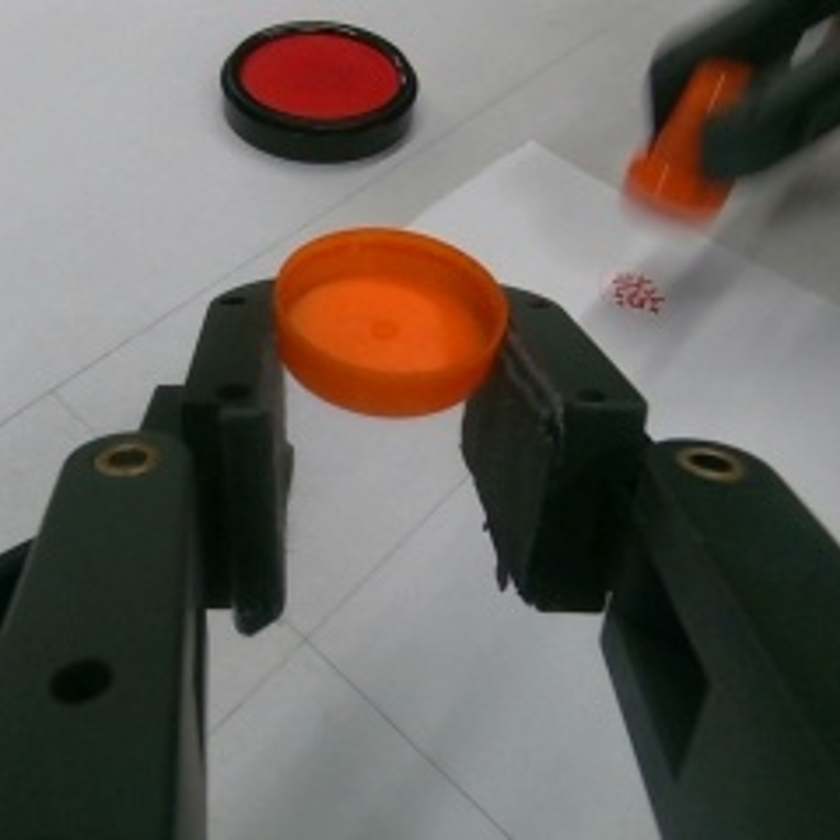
Query: What would you say the width of the orange cap @ (390,320) is?
A: 12.4 cm B: 3.1 cm C: 6.2 cm D: 1.6 cm
Result: B
Query: At what distance from the camera does the orange cap @ (390,320) appear?
A: 10.9 cm B: 6.4 cm
Result: A
